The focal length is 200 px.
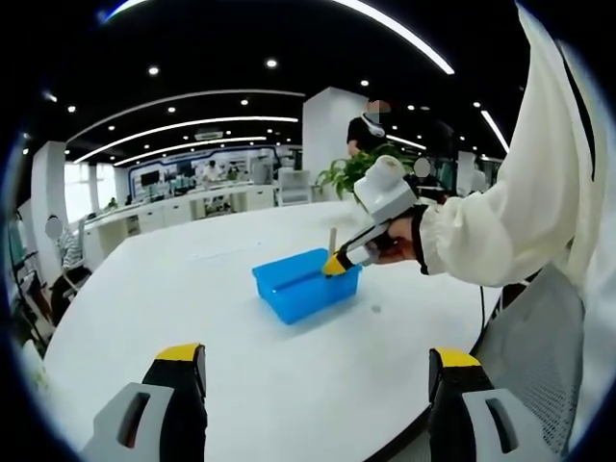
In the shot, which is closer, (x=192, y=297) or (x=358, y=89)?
(x=192, y=297)

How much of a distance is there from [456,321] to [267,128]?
19.620ft

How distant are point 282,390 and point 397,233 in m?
0.237

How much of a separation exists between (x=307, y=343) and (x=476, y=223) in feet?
0.856

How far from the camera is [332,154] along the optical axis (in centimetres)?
295.5

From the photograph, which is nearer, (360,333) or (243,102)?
(360,333)

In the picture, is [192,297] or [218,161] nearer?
[192,297]

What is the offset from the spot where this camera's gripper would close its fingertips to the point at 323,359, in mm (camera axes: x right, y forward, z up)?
(1, 118, -79)

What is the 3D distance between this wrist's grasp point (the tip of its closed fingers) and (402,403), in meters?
0.148

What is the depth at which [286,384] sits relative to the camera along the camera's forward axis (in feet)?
0.643

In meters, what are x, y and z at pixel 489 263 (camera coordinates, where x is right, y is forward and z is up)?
(0.185, 0.166, -0.013)

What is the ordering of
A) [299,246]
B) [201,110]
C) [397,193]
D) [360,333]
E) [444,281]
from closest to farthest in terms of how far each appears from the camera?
1. [397,193]
2. [360,333]
3. [444,281]
4. [299,246]
5. [201,110]

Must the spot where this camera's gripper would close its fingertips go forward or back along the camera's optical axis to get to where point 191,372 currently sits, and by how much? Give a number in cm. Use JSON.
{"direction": "back", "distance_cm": 5.0}

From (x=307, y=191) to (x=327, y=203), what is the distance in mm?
1723

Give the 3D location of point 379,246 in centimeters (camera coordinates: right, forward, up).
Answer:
(8.2, 27.5, 0.6)

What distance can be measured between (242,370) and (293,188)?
278.4 centimetres

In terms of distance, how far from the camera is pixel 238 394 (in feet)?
0.576

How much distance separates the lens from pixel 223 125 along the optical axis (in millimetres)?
4177

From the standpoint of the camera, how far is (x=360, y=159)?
0.729m

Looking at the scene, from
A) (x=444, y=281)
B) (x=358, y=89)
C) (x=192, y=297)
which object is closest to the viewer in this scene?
(x=192, y=297)

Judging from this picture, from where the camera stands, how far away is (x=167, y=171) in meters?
4.040

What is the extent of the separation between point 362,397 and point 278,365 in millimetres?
110

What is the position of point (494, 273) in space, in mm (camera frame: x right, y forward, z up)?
(193, 164, -25)

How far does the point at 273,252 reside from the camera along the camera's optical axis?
1.817ft

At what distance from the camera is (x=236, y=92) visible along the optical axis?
2.627 metres

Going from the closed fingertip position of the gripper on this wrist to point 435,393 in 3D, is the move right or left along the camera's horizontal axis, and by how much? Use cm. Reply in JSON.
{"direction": "right", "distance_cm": 4.9}

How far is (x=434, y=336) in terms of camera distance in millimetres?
255
